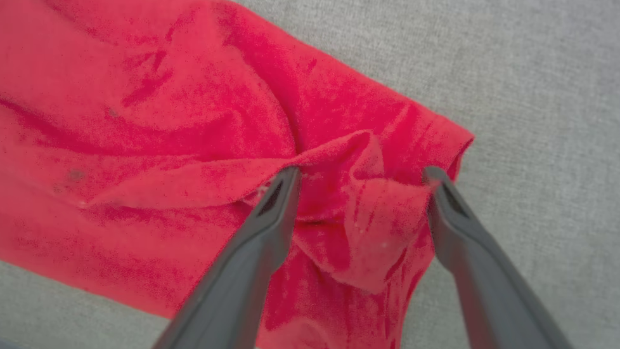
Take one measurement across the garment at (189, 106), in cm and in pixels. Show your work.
Real span ≈ 14.2 cm
Edge pixels: (119, 301), (228, 0)
Span in pixels = √((228 - 119)² + (301 - 0)²) = 320 px
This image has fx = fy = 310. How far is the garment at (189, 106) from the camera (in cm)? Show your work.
Depth = focal length · real span / span in pixels = 310 · 14.2 / 320 = 13.8 cm
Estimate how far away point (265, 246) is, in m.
0.076
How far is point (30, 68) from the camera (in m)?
0.132
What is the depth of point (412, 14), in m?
0.149
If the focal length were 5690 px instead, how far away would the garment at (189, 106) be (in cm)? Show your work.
Depth = focal length · real span / span in pixels = 5690 · 14.2 / 320 = 252.5 cm
